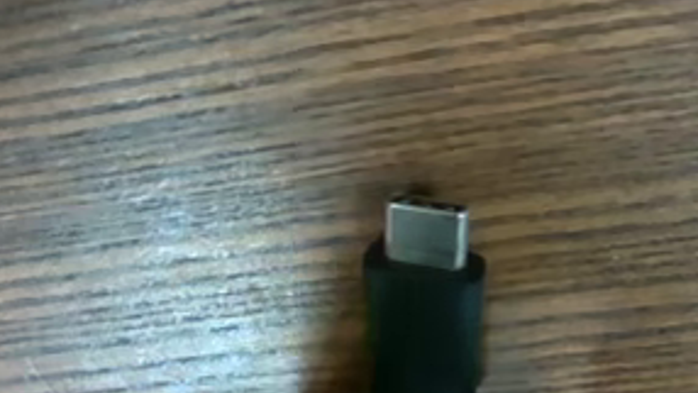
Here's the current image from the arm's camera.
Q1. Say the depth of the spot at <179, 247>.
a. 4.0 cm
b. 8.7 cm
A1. b

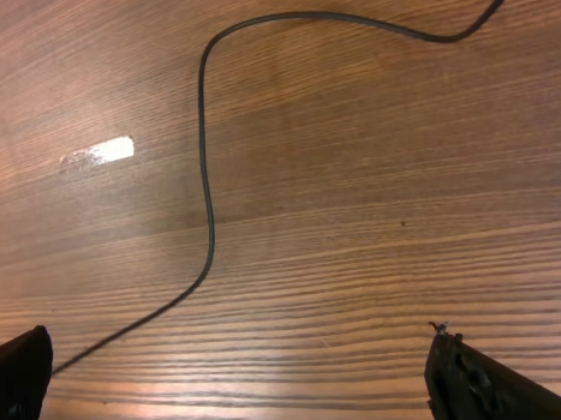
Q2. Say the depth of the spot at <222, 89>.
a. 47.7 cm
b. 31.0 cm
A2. b

